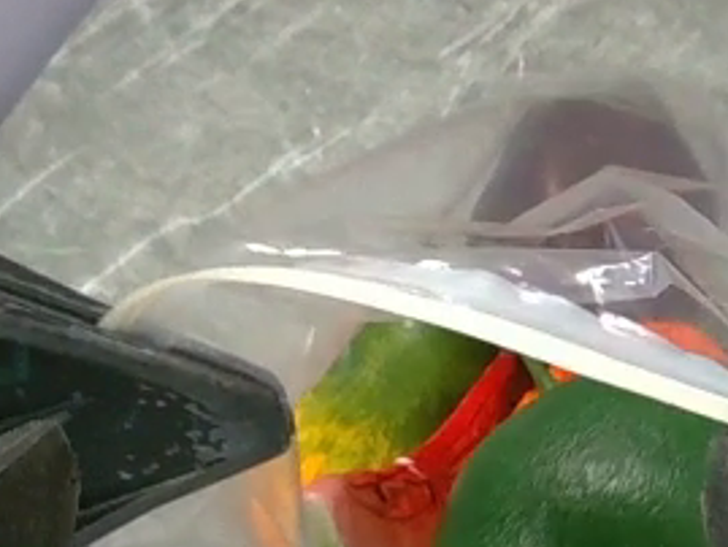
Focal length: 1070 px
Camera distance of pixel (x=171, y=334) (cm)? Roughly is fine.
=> About 20 centimeters.
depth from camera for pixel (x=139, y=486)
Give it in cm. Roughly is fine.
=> Estimated at 19 centimeters.
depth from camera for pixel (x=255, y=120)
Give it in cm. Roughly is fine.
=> Looks like 49 centimeters.
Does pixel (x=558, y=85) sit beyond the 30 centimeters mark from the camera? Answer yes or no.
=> yes
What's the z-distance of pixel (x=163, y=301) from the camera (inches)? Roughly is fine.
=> Close to 8 inches.
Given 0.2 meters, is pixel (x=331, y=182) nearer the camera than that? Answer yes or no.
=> no
